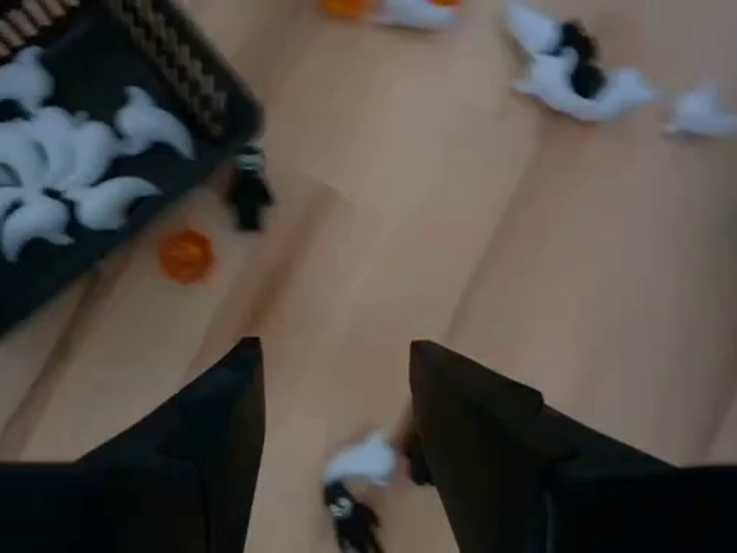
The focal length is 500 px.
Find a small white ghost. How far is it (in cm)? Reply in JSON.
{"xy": [702, 117], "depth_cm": 22.9}
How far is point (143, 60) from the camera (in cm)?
20.5
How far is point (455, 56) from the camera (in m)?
0.226
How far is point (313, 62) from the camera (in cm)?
22.1
